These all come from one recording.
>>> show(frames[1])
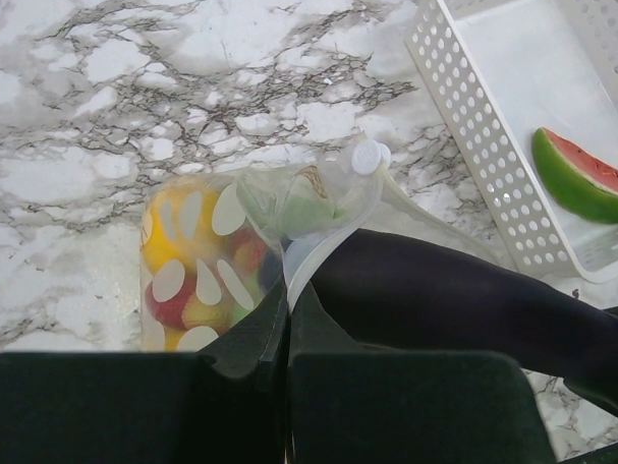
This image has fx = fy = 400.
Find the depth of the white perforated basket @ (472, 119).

351 mm

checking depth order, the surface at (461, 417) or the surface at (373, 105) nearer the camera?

the surface at (461, 417)

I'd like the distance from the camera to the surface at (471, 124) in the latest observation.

358 mm

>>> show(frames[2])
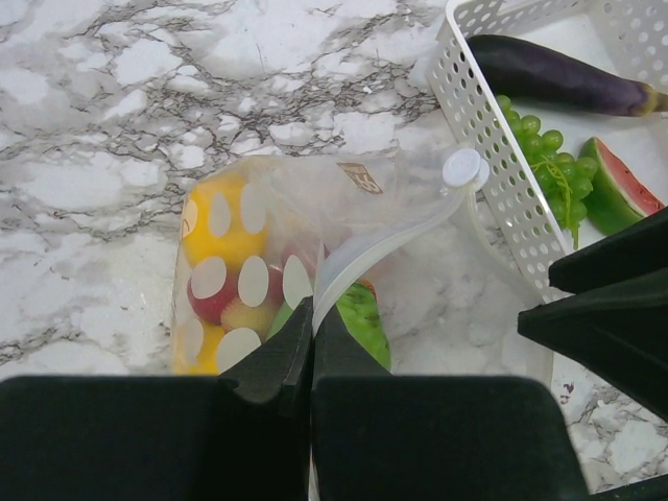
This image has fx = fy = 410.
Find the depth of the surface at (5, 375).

319 mm

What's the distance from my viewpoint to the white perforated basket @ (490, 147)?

329 mm

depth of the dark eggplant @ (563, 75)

355 mm

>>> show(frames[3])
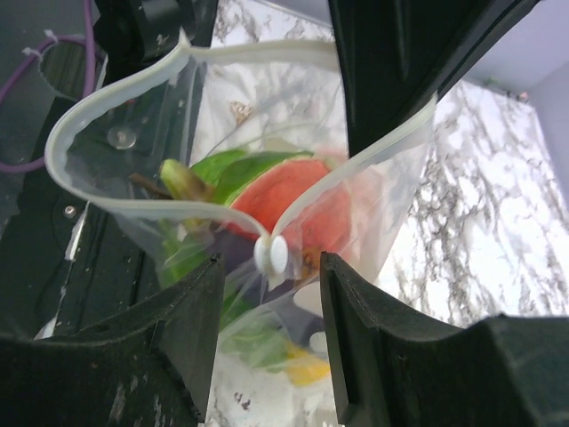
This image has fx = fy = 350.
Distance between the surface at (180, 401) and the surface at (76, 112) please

165 mm

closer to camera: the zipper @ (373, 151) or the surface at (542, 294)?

the zipper @ (373, 151)

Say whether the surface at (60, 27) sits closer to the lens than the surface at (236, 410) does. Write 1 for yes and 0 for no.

0

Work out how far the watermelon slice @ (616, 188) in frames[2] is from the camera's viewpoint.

353 mm

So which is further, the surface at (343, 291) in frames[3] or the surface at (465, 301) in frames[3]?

the surface at (465, 301) in frames[3]

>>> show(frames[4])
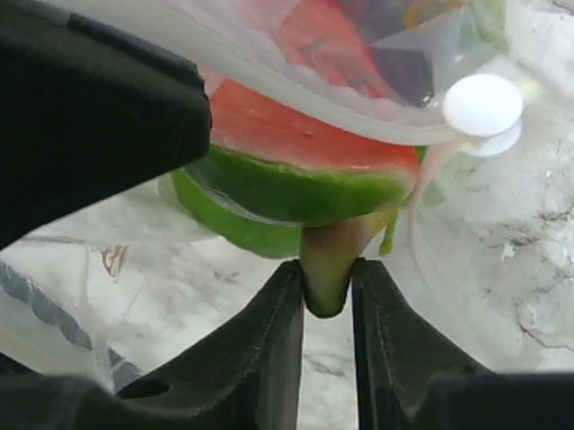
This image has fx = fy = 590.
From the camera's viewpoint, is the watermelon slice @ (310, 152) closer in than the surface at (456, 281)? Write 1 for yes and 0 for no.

1

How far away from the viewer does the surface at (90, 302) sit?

361 mm

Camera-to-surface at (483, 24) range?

288 mm

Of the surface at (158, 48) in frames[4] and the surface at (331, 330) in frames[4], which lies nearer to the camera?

the surface at (158, 48) in frames[4]

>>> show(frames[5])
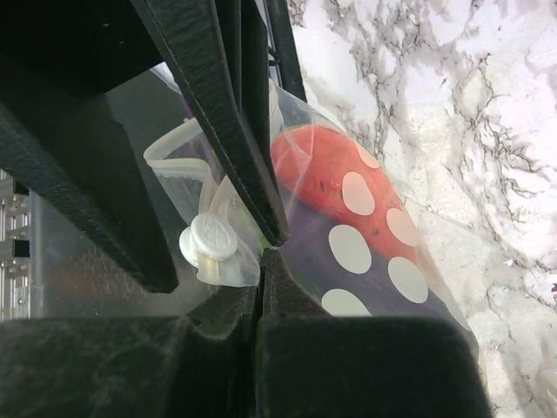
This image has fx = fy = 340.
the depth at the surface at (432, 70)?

411 mm

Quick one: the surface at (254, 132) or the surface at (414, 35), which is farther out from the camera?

the surface at (414, 35)

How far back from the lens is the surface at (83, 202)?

85 mm

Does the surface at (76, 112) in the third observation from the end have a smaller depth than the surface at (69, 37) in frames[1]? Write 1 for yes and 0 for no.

1

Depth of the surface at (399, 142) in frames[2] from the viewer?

378 mm

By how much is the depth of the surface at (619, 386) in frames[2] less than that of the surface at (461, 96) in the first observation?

191 mm

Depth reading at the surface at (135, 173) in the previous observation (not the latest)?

90 mm

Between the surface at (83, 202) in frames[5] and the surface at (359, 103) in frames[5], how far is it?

406 mm

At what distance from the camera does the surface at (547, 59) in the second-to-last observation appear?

282 mm

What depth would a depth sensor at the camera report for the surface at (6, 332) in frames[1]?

324 mm

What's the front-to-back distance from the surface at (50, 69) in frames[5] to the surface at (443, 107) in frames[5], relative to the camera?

305 mm

